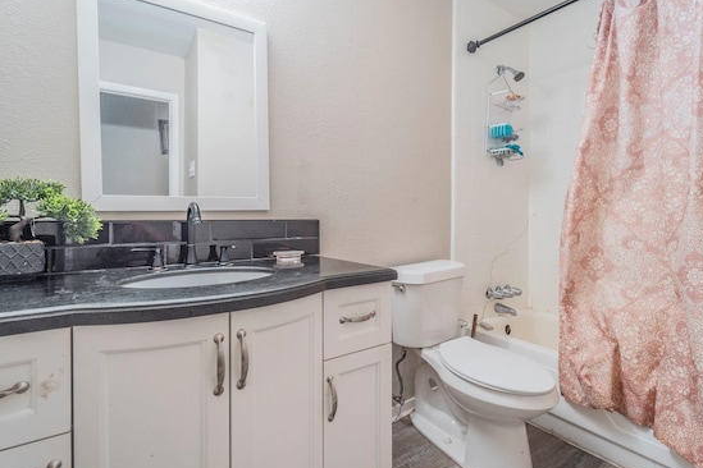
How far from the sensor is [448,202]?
211 centimetres

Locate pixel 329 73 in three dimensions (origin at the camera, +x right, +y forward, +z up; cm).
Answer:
(-10, 166, 74)

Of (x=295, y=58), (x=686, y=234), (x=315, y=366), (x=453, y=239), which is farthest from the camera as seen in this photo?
(x=453, y=239)

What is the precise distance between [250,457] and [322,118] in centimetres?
132

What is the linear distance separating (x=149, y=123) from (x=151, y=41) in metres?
0.29

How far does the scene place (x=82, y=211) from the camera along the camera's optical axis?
102 centimetres

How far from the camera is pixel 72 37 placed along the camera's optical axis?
116 centimetres

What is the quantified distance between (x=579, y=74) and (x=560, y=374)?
1.81m

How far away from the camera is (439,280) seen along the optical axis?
1.69m

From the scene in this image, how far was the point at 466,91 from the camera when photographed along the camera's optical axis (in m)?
2.14

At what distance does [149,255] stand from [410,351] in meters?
1.36

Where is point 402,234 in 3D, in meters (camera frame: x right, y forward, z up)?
(0.27, 1.92, 0.00)

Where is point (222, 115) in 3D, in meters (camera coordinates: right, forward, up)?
(-0.51, 1.43, 0.46)

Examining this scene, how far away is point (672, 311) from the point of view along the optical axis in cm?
134

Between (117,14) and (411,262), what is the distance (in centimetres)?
160

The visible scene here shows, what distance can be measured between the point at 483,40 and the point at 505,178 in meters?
0.85

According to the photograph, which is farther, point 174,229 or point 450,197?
point 450,197

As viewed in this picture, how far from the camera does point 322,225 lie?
1645mm

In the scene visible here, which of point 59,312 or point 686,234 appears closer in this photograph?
point 59,312

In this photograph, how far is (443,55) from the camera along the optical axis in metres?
2.07

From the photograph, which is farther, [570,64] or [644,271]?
[570,64]

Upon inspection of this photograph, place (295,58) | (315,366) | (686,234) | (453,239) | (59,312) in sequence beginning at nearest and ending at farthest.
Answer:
(59,312) < (315,366) < (686,234) < (295,58) < (453,239)

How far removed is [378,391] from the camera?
1172mm
